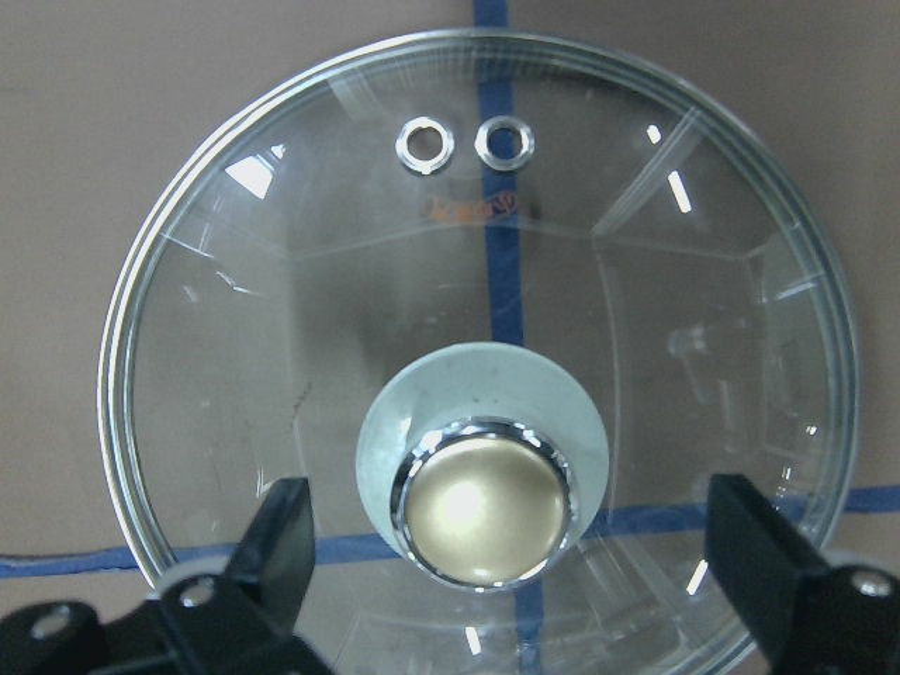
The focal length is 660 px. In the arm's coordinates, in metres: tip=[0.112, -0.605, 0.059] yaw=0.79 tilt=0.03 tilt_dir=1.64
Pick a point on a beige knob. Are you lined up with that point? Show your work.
Beige knob: pixel (485, 499)
Spot straight below the gripper: (508, 494)
Gap right in the image ≈ -0.006 m
Gap up in the image ≈ 0.004 m
Image right, in the arm's axes = (cos(yaw), sin(yaw)) = (cos(0.79), sin(0.79)) = (0.704, 0.710)
Image up, in the arm's axes = (-sin(yaw), cos(yaw)) = (-0.710, 0.704)
Move = gap right · image right + gap up · image up = -0.006 · (0.704, 0.710) + 0.004 · (-0.710, 0.704) = (-0.007, -0.001) m
Goal = tip + move = (0.112, -0.605) + (-0.007, -0.001) = (0.105, -0.606) m
Distance to move = √((-0.007)² + (-0.001)²) = 0.007 m
Lined up (within 0.02 m)? 0.007 < 0.02, so yes
